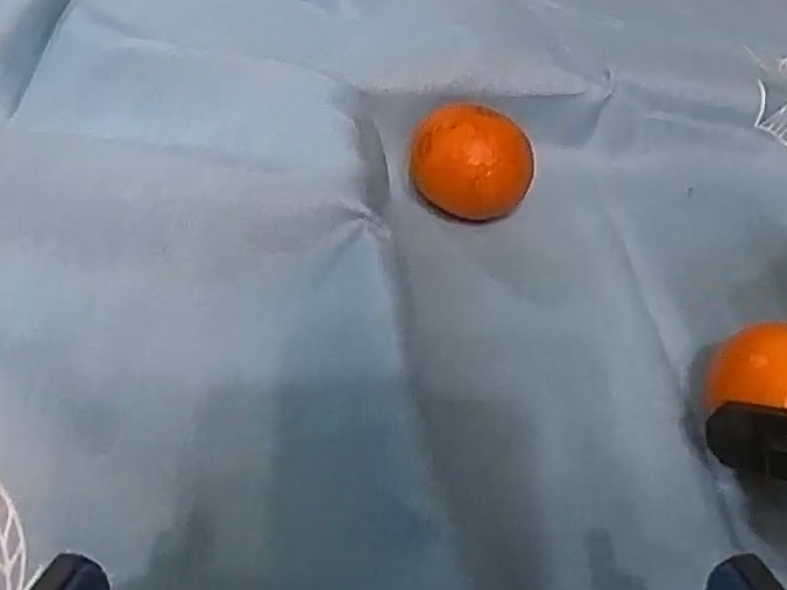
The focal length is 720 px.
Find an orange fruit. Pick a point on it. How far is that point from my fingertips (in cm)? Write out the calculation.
Where the fingertips would meet: pixel (415, 545), depth: about 13.1 cm
Orange fruit: pixel (469, 157), depth: about 22.2 cm
Forward = object depth - fingertip depth = 22.2 - 13.1 = 9.1 cm
Right of the fingertips: about 1.7 cm
Down from the fingertips: about -9.9 cm
Straight-line distance = sqrt(forward^2 + right^2 + down^2) = sqrt(9.1^2 + 1.7^2 + (-9.9)^2) = 13.6 cm
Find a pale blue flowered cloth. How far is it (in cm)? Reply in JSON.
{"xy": [49, 247], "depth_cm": 20.0}
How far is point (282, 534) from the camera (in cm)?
16.4
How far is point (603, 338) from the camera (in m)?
0.23
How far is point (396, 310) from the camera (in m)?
0.18
